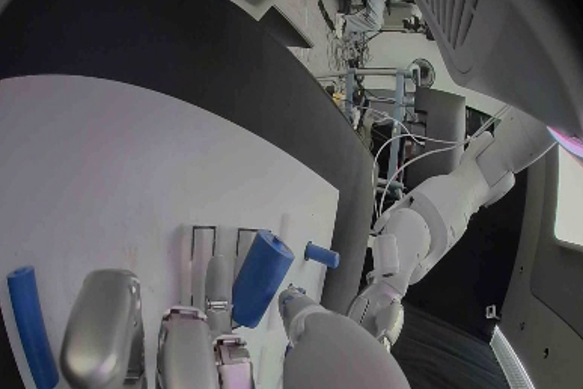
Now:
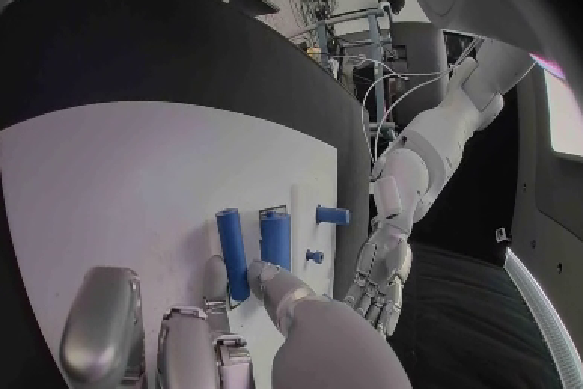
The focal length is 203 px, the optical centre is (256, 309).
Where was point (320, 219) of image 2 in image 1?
[308, 256]
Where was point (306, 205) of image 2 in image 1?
[296, 239]
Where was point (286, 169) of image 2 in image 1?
[281, 197]
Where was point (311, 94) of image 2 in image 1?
[321, 130]
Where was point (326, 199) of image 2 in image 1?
[319, 239]
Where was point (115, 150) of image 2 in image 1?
[102, 128]
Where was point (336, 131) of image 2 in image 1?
[341, 174]
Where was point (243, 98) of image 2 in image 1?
[247, 113]
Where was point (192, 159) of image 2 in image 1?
[178, 158]
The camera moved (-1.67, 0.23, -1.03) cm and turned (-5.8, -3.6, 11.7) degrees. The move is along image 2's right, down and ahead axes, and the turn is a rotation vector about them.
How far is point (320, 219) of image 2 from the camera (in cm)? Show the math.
Same point in image 1: (308, 256)
Lens distortion: too large to triangulate
Depth ≈ 25.8 cm
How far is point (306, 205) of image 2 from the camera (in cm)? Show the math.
Same point in image 1: (296, 239)
Lens distortion: too large to triangulate
Depth ≈ 24.4 cm
